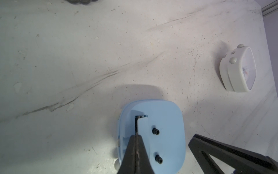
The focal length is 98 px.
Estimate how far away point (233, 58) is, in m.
0.217
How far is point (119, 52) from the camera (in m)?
0.157
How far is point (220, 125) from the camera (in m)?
0.229
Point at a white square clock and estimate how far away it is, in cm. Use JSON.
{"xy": [238, 69], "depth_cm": 21.1}
